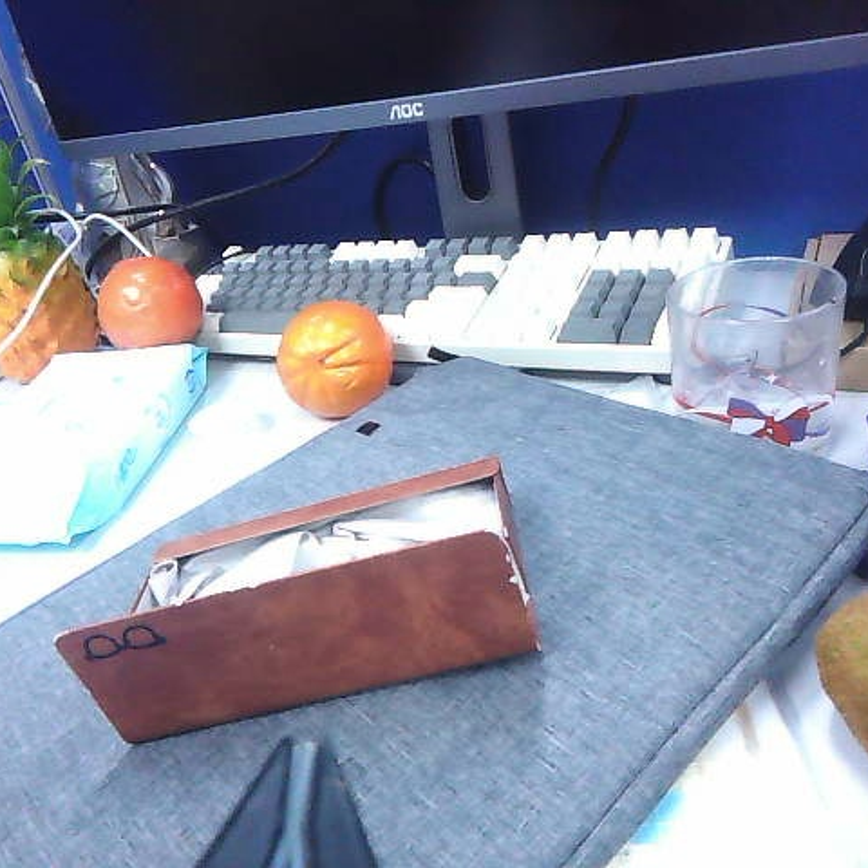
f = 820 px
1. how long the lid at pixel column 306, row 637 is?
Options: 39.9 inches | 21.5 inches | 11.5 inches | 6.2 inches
6.2 inches
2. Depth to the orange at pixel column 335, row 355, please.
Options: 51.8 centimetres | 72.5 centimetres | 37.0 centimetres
51.8 centimetres
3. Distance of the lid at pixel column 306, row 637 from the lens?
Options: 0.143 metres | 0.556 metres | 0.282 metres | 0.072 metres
0.282 metres
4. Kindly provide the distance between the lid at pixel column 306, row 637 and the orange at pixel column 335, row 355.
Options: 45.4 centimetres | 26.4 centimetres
26.4 centimetres
